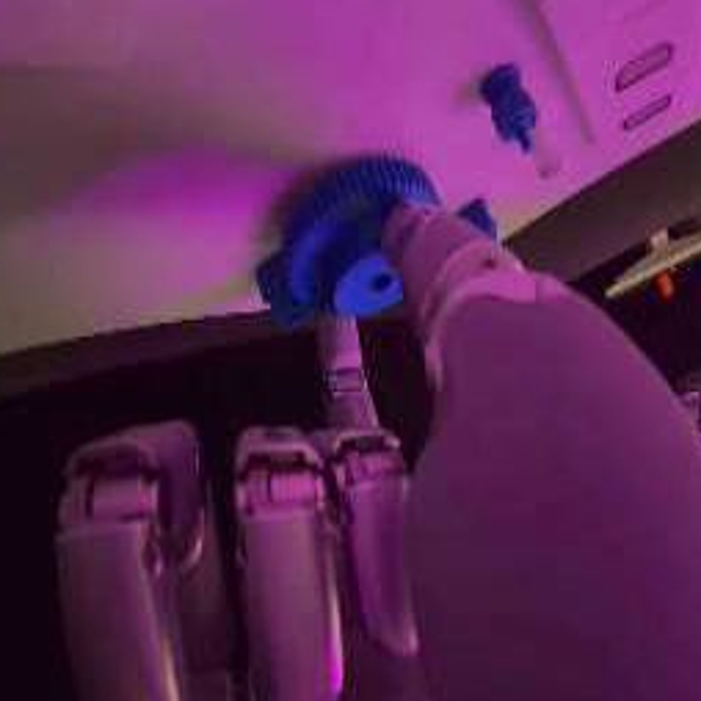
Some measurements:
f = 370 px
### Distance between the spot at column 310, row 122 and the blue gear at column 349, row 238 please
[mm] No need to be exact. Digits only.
36

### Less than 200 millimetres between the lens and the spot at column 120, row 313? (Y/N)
Y

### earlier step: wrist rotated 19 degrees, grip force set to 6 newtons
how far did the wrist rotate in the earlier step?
19 degrees

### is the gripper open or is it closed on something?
it's closed, with the thumb and a finger pinching a blue part.

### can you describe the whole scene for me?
a robot hand with jointed fingers is holding a blue gear-like part with ridged edges over a pale surface. another small blue piece sits further back near some slots in the surface. everything is lit with a strong pink-purple light, and the area beyond the surface is dark.

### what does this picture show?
a robotic hand gripping a blue toothed part near a pale surface under purple light.

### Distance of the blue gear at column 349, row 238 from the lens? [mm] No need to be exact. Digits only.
122

